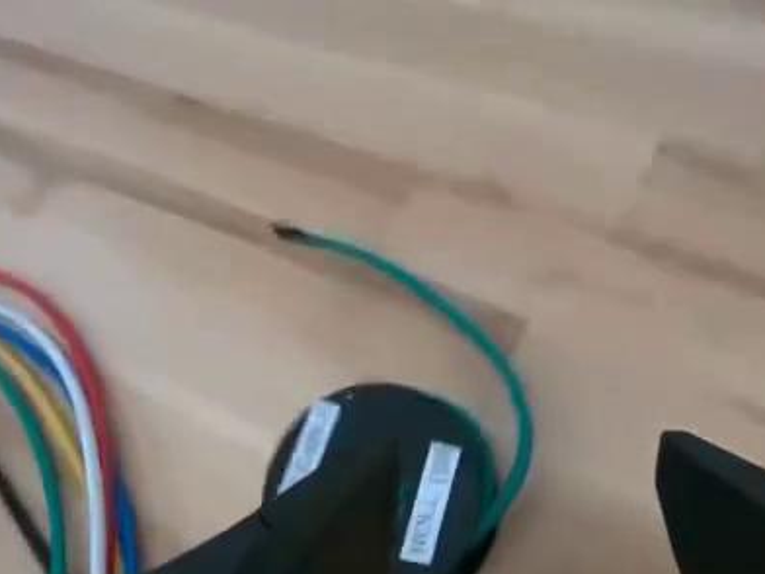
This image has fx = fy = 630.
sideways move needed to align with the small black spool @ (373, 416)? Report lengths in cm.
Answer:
left: 4.3 cm
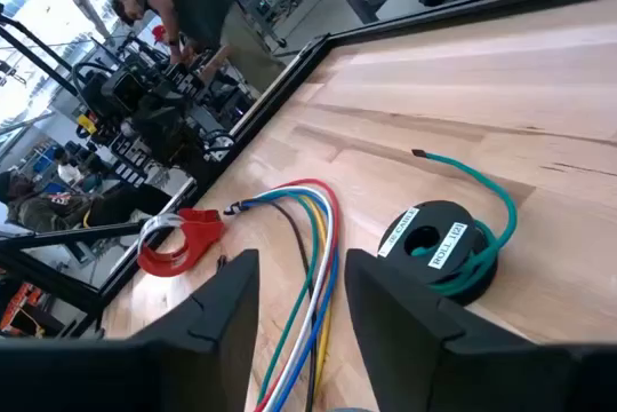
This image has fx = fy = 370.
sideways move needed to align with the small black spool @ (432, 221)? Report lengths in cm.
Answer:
right: 9.9 cm
